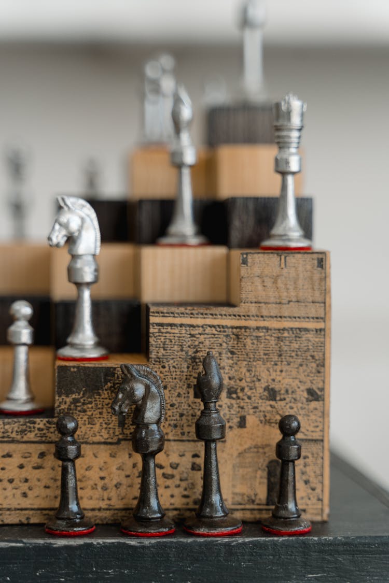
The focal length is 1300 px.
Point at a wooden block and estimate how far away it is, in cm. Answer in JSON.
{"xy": [256, 374], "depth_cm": 57.2}
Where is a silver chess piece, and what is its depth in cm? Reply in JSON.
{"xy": [80, 272], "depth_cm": 57.9}
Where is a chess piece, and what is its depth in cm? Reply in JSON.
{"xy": [210, 435], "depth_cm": 55.3}
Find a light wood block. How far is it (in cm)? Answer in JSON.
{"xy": [247, 171], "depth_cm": 66.4}
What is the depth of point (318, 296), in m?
0.572
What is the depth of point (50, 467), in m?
0.570
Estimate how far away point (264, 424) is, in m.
0.573
